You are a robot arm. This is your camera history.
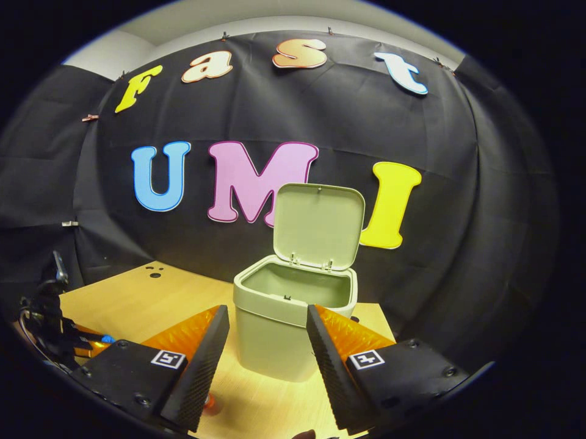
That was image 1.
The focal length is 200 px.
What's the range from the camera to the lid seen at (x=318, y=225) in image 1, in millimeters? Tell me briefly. Around 422mm.
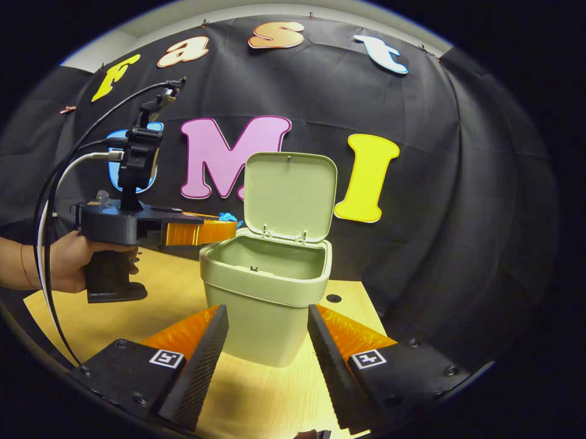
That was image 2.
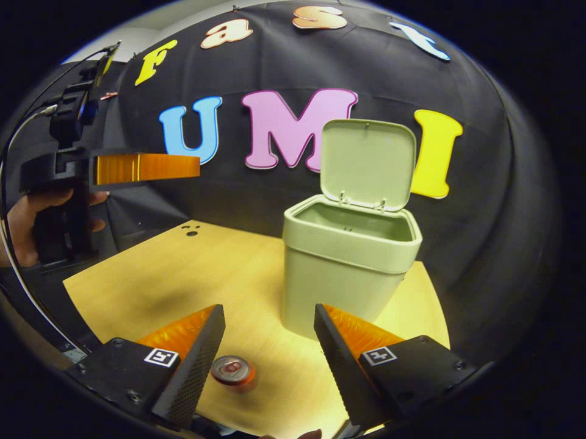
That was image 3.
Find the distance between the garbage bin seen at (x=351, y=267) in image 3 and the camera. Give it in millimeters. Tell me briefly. Roughly 256mm from the viewpoint.
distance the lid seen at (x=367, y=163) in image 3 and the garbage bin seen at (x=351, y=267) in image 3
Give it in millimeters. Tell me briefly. approx 245mm
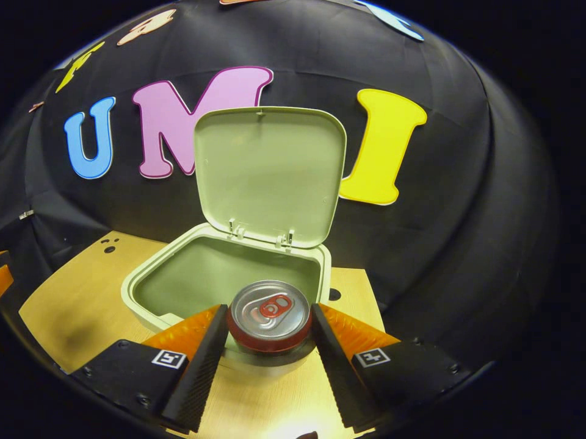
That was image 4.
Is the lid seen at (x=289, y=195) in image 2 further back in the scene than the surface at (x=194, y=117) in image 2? no
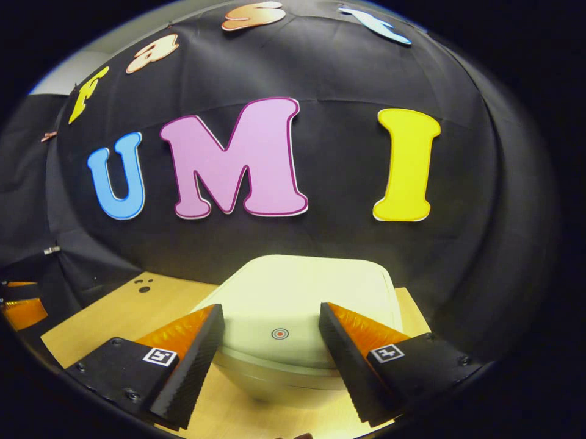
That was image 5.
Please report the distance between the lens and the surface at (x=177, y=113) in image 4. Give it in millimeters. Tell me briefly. Its depth is about 318mm.
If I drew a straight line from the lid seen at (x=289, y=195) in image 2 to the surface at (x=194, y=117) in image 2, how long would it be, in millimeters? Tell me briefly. Estimated: 448mm.
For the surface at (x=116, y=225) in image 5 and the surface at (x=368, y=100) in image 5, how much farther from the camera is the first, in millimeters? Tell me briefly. My estimate is 178mm.
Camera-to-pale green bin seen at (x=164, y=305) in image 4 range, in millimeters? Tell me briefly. Estimated at 198mm.
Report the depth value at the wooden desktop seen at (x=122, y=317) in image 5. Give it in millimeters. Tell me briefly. About 391mm from the camera.
